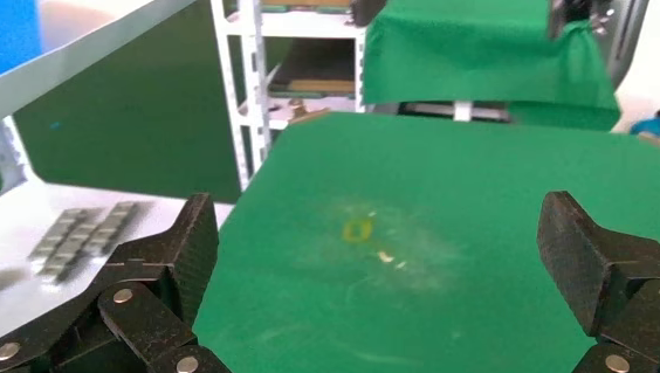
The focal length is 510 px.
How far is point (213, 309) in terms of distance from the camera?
57.6cm

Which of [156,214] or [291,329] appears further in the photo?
[156,214]

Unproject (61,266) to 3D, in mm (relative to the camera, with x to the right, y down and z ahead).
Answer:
(-397, 118, 762)

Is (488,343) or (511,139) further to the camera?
(511,139)

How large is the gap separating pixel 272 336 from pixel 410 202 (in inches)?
11.48

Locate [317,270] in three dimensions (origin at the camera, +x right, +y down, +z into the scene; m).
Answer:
(-0.015, 0.102, 0.625)

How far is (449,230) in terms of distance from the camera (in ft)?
2.240

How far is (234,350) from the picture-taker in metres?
0.531

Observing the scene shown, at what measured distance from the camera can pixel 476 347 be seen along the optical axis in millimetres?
531

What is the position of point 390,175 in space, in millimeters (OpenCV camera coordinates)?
(94, -17, 788)

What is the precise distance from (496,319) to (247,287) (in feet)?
0.938

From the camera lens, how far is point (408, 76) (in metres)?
1.576

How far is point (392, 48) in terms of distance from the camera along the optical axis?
152.7cm

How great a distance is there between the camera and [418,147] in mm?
851

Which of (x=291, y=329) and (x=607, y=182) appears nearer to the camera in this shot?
(x=291, y=329)

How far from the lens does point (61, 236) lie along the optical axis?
826 millimetres

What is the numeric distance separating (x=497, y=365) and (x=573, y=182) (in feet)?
1.237

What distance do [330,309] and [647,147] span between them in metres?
0.640

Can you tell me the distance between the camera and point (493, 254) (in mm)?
646

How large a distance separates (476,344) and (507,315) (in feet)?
0.193

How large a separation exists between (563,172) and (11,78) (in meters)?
0.741
